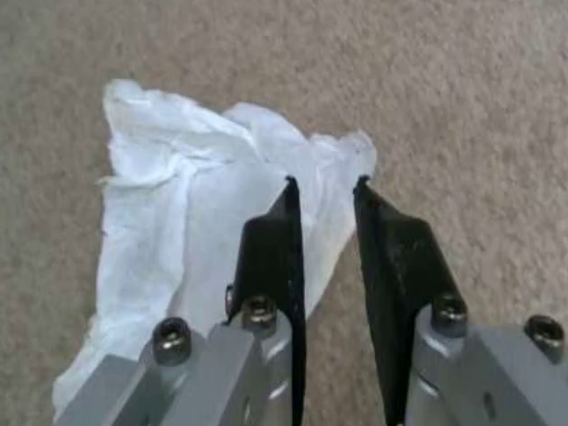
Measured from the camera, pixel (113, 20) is 8.2 inches away.
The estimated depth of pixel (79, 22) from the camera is 8.3 inches.
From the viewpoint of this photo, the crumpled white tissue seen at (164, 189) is 6.4 inches away.
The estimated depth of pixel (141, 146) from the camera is 6.4 inches.
